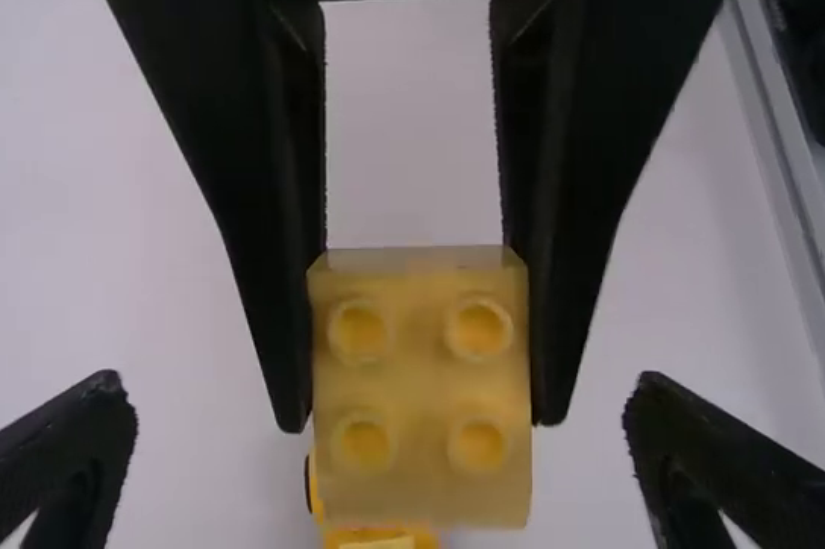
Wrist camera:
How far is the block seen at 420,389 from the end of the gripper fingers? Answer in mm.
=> The fingertips are 15 mm from the block seen at 420,389.
